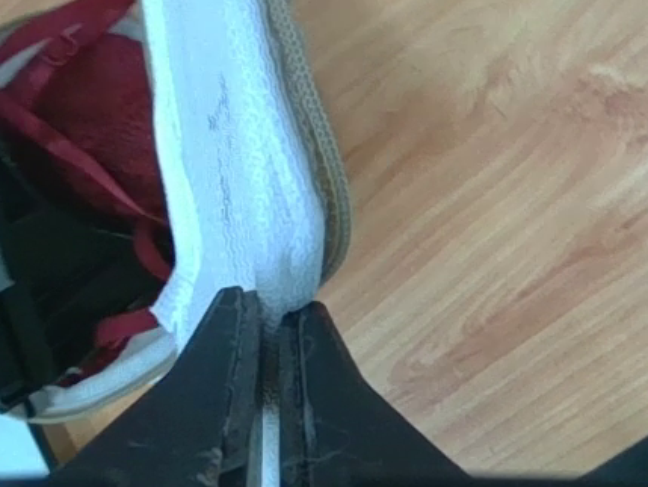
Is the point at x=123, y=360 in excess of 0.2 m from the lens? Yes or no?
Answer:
Yes.
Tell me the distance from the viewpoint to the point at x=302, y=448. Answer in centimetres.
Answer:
Approximately 8.8 cm.
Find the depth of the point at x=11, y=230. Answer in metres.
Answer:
Roughly 0.315 m from the viewpoint.
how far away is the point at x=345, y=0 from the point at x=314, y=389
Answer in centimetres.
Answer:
It's about 35.3 cm.
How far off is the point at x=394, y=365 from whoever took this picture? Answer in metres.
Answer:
About 0.431 m from the camera.
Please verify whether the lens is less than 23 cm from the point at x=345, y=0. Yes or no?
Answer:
No.
